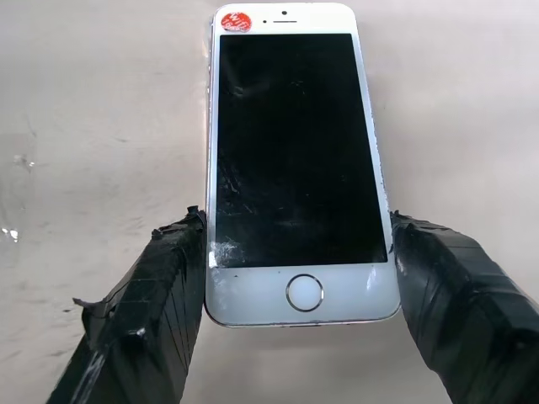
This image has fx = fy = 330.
How wide must the gripper open to fit around the home button, in inches?
=> 0.4 inches
If I'm looking through this camera, how far away is the round orange sticker, in inches?
=> 5.1 inches
Depth to the white smartphone, please. [inches]
=> 3.9 inches
Checking: how far is the home button at (304, 288) from the round orange sticker at (234, 21), in inches?
=> 4.1 inches
